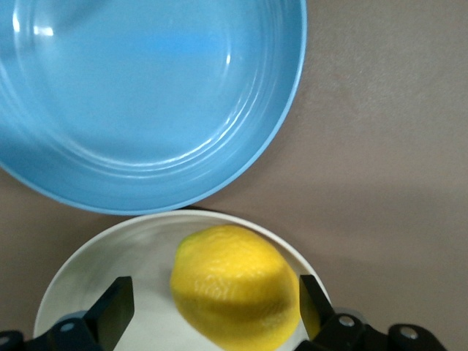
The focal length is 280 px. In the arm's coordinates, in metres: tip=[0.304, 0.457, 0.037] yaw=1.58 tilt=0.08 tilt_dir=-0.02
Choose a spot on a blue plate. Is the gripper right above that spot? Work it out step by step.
Blue plate: at (139, 105)
Going straight down, the gripper lands at: (217, 279)
Gap right in the picture ~ -0.046 m
Gap up in the picture ~ 0.099 m
Picture right, in the arm's axes = (cos(yaw), sin(yaw)) = (cos(1.58), sin(1.58)) = (-0.009, 1.000)
Picture up, in the arm's axes = (-sin(yaw), cos(yaw)) = (-1.000, -0.009)
Move = gap right * picture right + gap up * picture up = -0.046 * (-0.009, 1.000) + 0.099 * (-1.000, -0.009) = (-0.099, -0.047) m
Target = tip + move = (0.304, 0.457) + (-0.099, -0.047) = (0.205, 0.410) m
Length of the move = sqrt((-0.099)**2 + (-0.047)**2) = 0.110 m
Lined up (within 0.02 m)? 0.110 >= 0.02, so no
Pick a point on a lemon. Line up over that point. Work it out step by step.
Lemon: at (235, 287)
Going straight down, the gripper lands at: (217, 279)
Gap right in the picture ~ 0.010 m
Gap up in the picture ~ 0.000 m
Picture right, in the arm's axes = (cos(yaw), sin(yaw)) = (cos(1.58), sin(1.58)) = (-0.009, 1.000)
Picture up, in the arm's axes = (-sin(yaw), cos(yaw)) = (-1.000, -0.009)
Move = gap right * picture right + gap up * picture up = 0.010 * (-0.009, 1.000) + 0.000 * (-1.000, -0.009) = (0.000, 0.010) m
Target = tip + move = (0.304, 0.457) + (0.000, 0.010) = (0.304, 0.467) m
Length of the move = sqrt(0.000**2 + 0.010**2) = 0.010 m
Already lined up (within 0.02 m)? 0.010 < 0.02, so yes
